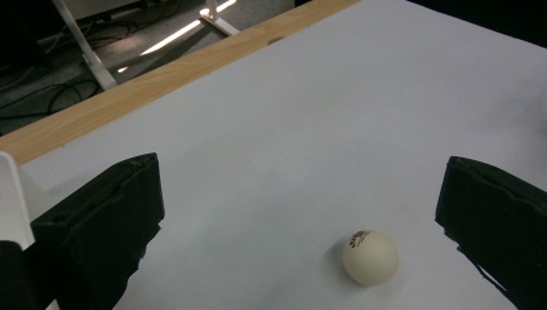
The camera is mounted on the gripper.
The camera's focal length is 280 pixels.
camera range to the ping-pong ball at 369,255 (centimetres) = 19.7
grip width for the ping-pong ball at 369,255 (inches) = 1.5
